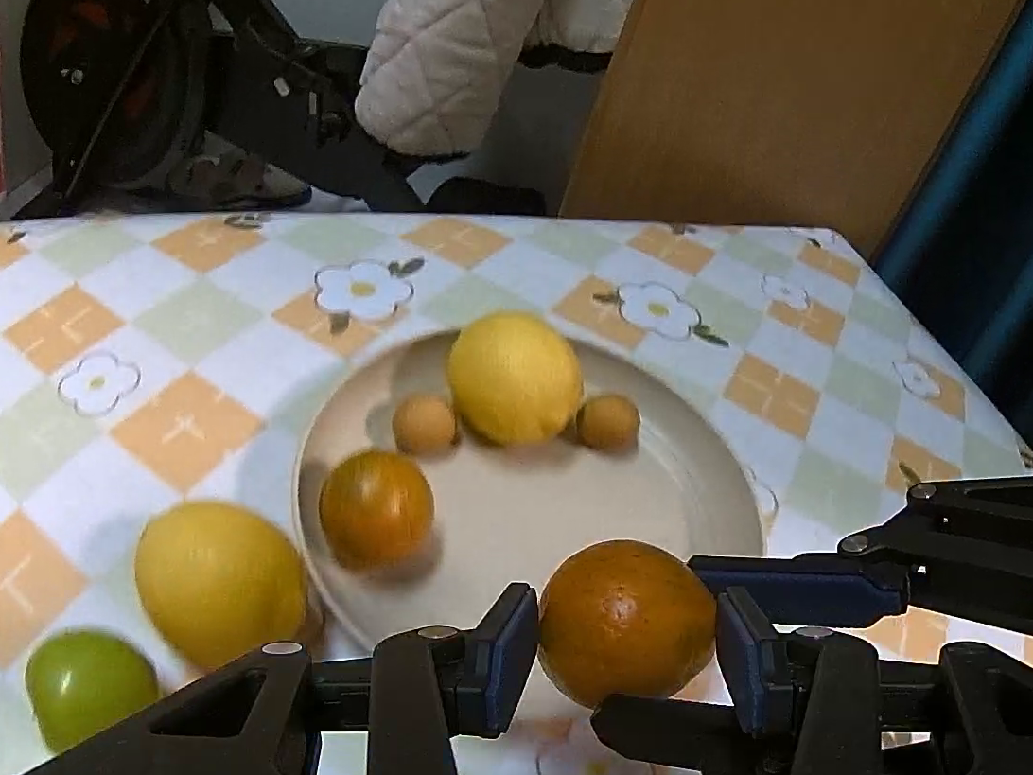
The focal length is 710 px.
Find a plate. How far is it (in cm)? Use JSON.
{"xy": [716, 486], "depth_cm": 32.5}
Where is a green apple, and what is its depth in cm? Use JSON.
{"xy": [89, 685], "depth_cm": 15.4}
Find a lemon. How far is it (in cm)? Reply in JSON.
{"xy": [515, 378], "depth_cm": 28.5}
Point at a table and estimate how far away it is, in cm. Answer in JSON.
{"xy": [26, 382], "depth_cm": 24.8}
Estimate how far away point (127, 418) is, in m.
0.261
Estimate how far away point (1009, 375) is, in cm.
60.6
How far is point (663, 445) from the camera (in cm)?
34.3
